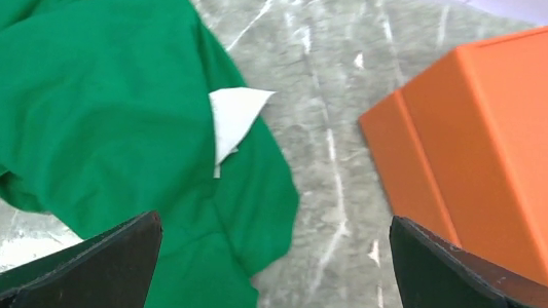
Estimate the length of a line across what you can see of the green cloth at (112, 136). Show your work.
Physical size ≈ 20.1 cm
Opposite edges: (20, 208), (223, 51)
Apparent size = √((223 − 20)² + (208 − 51)²) = 257 px
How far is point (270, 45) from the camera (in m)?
0.39
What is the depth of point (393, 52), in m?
0.44
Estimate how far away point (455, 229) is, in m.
0.32
